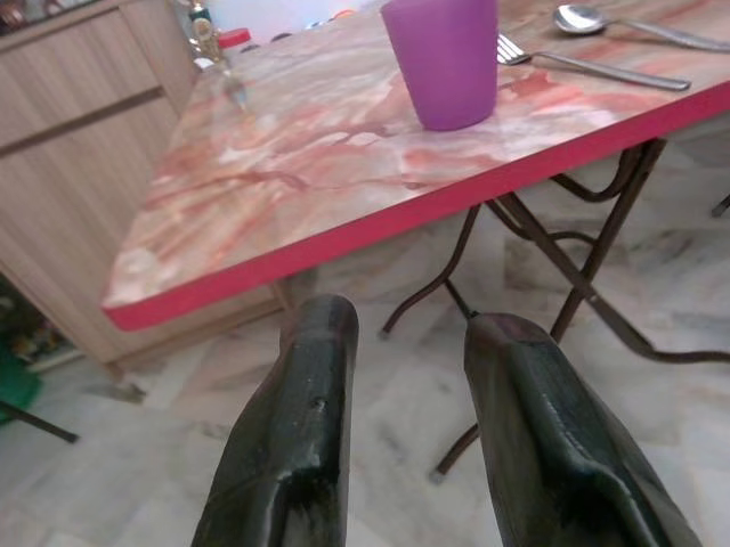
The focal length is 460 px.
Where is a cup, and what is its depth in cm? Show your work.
Position in the image: (444, 57)
Edges: (399, 65), (496, 65)
Size in pixels = 496 - 399 = 97 px
Actual size ~ 6.3 cm
Distance = focal length * actual size / size in pixels = 460 * 6.3 / 97 = 29.9 cm
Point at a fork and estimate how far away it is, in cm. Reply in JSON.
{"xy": [593, 68], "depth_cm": 32.3}
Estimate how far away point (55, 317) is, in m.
1.22
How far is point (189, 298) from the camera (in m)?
0.27
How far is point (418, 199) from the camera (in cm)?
26.1
